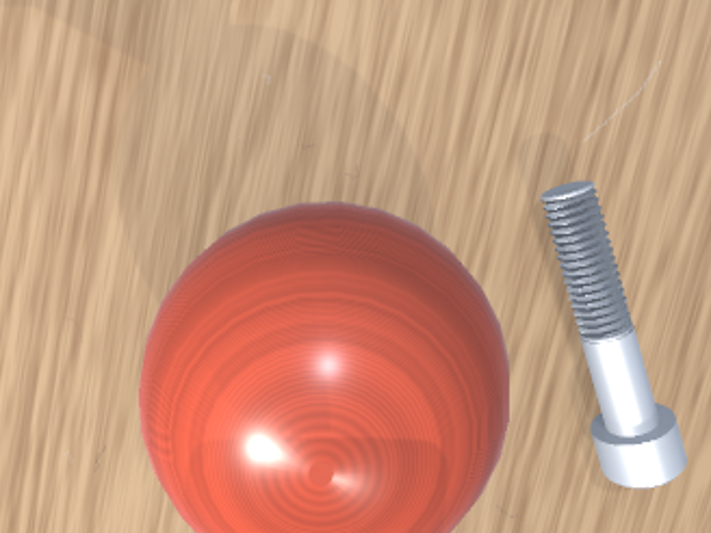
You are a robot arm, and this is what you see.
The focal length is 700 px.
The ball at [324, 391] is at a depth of 99mm.
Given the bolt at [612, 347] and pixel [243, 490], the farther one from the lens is the bolt at [612, 347].
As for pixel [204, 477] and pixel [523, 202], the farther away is pixel [523, 202].
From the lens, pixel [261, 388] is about 100mm away.
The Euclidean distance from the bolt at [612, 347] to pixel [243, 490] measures 87mm.
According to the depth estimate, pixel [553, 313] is 165mm from the camera.
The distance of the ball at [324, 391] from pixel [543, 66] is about 93mm.
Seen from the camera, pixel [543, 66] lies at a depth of 152mm.
